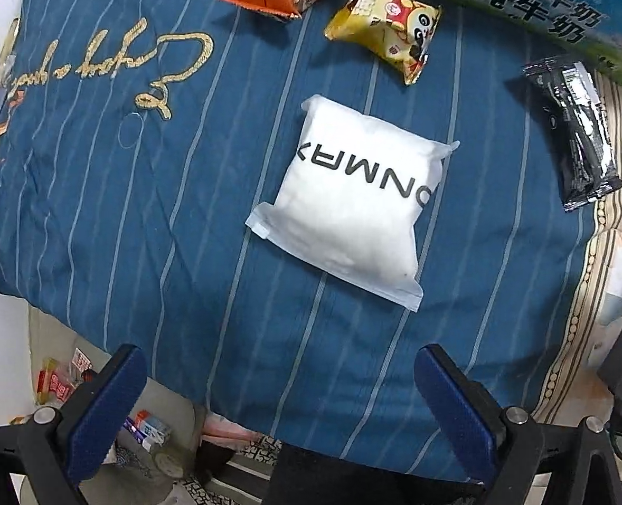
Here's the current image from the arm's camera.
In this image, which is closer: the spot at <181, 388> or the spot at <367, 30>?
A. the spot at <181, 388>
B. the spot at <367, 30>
B
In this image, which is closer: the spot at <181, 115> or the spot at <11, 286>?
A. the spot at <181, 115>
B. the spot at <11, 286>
A
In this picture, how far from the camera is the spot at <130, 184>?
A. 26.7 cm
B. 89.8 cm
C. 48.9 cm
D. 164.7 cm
A
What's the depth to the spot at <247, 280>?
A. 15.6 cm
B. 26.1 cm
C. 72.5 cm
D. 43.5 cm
B
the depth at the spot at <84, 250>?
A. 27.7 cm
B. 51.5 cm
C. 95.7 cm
A
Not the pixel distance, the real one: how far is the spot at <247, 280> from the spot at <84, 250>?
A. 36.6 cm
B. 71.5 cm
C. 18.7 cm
C
